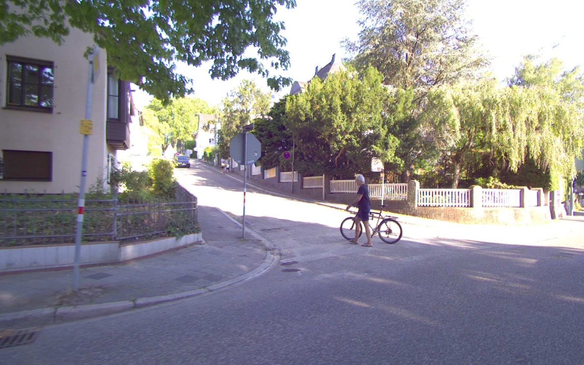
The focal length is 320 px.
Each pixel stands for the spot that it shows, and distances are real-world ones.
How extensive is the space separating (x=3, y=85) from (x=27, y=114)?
1.25 meters

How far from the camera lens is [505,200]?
49.9 ft

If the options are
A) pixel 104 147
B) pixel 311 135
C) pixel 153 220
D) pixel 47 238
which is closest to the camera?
pixel 47 238

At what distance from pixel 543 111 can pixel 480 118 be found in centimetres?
282

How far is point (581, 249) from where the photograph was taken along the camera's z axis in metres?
7.94

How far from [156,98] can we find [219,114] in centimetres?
3519

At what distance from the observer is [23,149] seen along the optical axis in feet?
38.5

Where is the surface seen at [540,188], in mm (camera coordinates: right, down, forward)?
(15086, 342, 18791)

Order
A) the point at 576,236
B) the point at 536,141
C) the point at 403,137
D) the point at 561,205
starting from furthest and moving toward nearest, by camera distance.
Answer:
the point at 561,205
the point at 403,137
the point at 536,141
the point at 576,236

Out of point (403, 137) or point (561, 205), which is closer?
point (403, 137)

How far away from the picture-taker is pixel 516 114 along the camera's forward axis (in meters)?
13.1

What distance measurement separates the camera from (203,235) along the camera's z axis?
27.9ft

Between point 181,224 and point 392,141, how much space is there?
11547 millimetres

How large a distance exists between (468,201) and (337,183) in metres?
7.81

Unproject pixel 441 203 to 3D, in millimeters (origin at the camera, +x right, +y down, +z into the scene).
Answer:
(7275, 984, 15179)

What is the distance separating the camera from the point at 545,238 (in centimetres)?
964

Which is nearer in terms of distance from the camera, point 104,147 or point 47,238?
point 47,238

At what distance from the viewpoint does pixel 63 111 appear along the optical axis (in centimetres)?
1211

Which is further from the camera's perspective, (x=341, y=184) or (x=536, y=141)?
(x=341, y=184)

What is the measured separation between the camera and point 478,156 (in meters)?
22.1

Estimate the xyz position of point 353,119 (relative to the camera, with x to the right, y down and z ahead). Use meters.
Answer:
(3.44, -3.35, 17.56)

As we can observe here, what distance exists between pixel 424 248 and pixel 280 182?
19.1m

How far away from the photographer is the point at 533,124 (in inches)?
634
